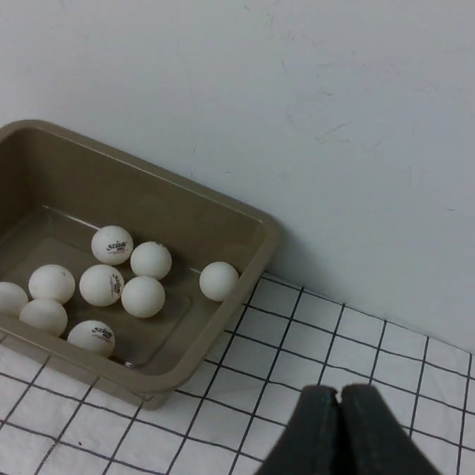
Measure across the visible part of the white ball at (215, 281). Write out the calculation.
Physical size ≈ 4.0 cm
Edges: (206, 296), (228, 263)
Apparent size = √((228 - 206)² + (296 - 263)²) = 40 px
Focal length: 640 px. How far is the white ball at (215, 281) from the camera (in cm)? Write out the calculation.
Distance from the camera = focal length · physical size / apparent size = 640 · 4.0 / 40 = 64.0 cm
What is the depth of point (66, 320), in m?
0.60
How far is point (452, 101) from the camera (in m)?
0.50
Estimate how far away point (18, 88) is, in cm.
64.5
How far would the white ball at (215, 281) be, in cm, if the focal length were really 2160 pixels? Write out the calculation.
Distance from the camera = focal length · physical size / apparent size = 2160 · 4.0 / 40 = 216.0 cm
